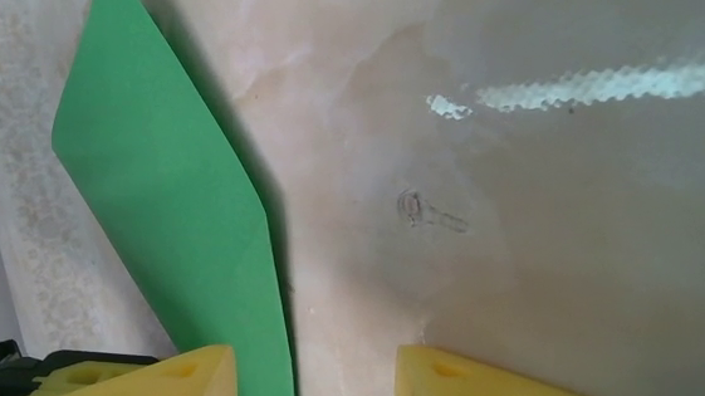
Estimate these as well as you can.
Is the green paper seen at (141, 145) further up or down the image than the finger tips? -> The green paper seen at (141, 145) is further up in the image.
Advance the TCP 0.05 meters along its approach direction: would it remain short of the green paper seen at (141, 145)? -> Yes
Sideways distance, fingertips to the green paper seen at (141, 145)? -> From here, 54 millimeters to the left.
